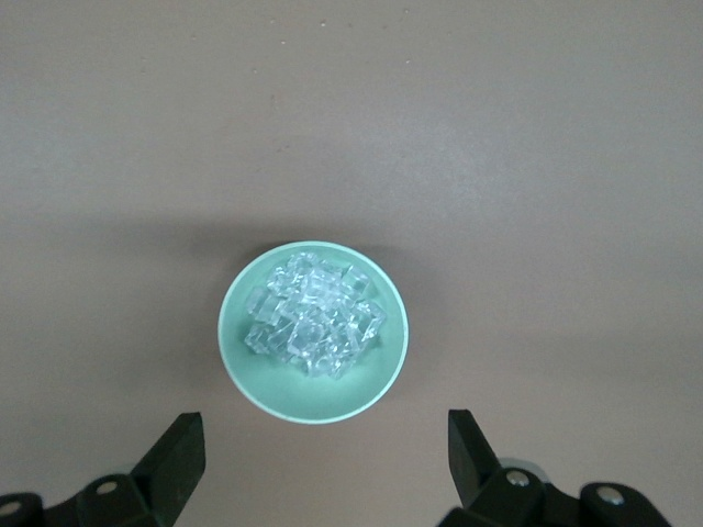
- If you had to move the bowl near x=277, y=387 by hand to line it up with the gripper, which sideways direction in the image would you move it?
- right
- Suppose the gripper slides to the right. Is it moving away from the ice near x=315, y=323?
- yes
